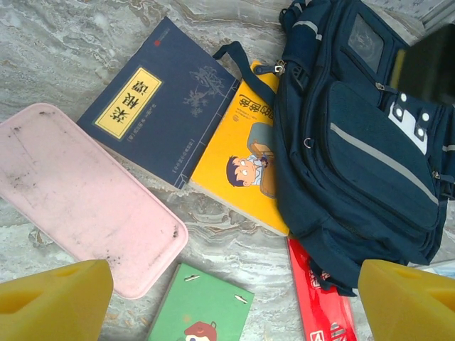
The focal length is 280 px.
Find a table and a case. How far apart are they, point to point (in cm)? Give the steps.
Table: at (71, 42), depth ≈ 32.8 cm
Case: at (85, 192), depth ≈ 26.1 cm
Gap in the image plane ≈ 18.1 cm
Depth gap = 32.8 − 26.1 = 6.7 cm
Straight-line distance = √(gap in the image plane² + depth gap²) = √(18.1² + 6.7²) = 19.3 cm
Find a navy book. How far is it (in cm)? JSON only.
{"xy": [160, 106], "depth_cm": 33.5}
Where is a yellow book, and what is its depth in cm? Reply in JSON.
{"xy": [234, 170], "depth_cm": 34.6}
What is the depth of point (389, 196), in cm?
35.4
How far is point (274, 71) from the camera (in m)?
0.40
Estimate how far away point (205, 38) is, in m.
0.41
